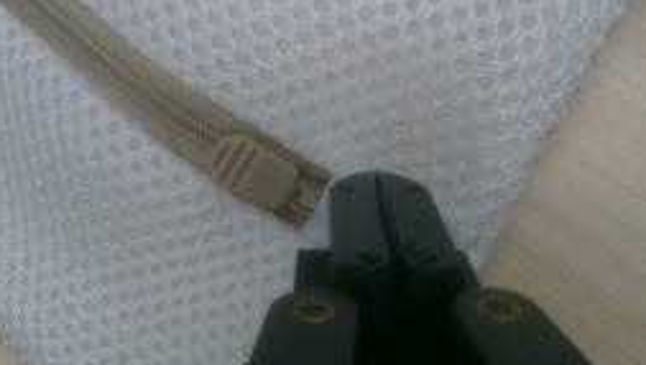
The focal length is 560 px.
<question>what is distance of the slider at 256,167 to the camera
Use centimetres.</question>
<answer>10.9 cm.</answer>
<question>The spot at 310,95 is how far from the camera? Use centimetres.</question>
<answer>11.0 cm.</answer>
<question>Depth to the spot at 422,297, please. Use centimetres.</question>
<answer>6.3 cm.</answer>
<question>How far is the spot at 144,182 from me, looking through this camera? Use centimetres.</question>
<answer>11.4 cm.</answer>
